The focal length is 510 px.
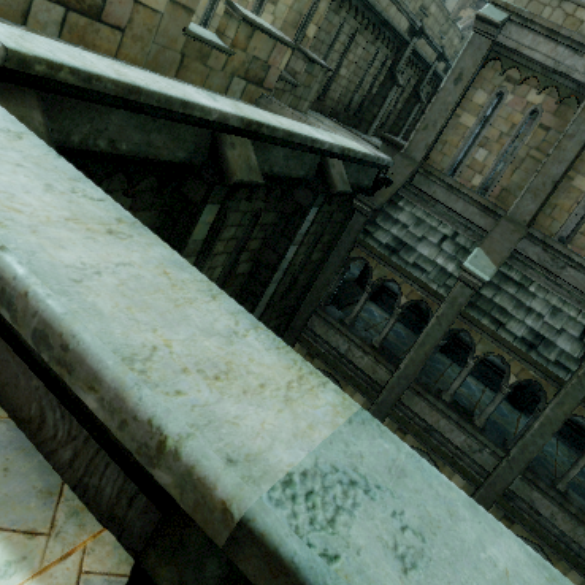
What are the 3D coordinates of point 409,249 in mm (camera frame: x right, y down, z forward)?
(3031, -1131, 12764)

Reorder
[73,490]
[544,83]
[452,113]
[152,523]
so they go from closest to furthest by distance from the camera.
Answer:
1. [152,523]
2. [73,490]
3. [544,83]
4. [452,113]

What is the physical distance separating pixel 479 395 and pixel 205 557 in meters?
16.6

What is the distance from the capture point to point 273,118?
8095 millimetres

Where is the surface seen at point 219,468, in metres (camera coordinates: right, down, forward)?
(-0.20, 0.48, 1.45)

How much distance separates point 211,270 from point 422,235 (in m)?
6.07

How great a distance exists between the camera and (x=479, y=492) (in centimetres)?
1237

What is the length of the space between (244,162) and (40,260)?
5.38 meters

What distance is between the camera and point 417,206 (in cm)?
1327

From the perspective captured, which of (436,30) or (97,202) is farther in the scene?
(436,30)

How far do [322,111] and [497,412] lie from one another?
1199 centimetres

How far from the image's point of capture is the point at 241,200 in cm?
870

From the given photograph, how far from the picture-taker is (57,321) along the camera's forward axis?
5.47 feet

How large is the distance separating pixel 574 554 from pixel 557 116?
10.2 m

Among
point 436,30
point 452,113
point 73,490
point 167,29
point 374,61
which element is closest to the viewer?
point 73,490

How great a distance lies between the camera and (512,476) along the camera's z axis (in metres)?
11.9

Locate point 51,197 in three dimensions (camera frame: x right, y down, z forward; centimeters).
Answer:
(-106, -43, 230)

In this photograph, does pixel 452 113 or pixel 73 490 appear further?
pixel 452 113

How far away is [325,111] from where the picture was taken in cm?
1836

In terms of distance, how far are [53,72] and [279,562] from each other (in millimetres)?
4514

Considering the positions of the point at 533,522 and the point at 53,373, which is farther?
the point at 533,522

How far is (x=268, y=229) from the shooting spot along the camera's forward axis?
10.1 meters

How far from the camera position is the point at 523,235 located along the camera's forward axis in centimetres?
1199
